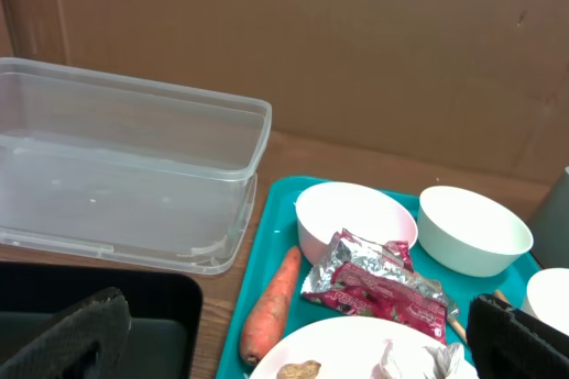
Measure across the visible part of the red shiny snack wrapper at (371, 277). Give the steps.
Physical size: about 11.0 cm
Edges: (321, 262), (451, 301)
Size in pixels = sqrt((451 - 321)^2 + (301 - 262)^2) = 136 px
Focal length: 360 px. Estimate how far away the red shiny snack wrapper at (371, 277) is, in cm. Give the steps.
Depth = focal length * physical size / size in pixels = 360 * 11.0 / 136 = 29.1 cm
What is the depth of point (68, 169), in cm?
27.2
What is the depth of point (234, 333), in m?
0.258
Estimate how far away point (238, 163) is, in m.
0.446
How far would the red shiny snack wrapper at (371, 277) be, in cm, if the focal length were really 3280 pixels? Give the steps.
Depth = focal length * physical size / size in pixels = 3280 * 11.0 / 136 = 265.3 cm
